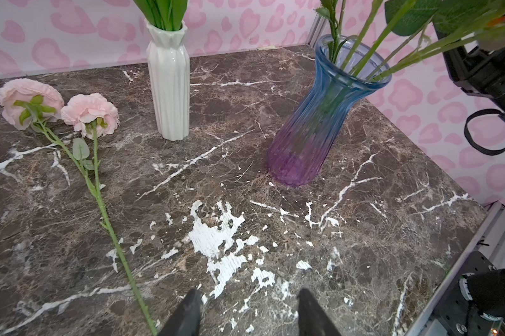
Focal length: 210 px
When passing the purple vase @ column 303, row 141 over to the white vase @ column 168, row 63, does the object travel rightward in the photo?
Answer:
no
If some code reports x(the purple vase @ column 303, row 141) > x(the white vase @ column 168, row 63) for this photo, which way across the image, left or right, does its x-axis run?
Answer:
right
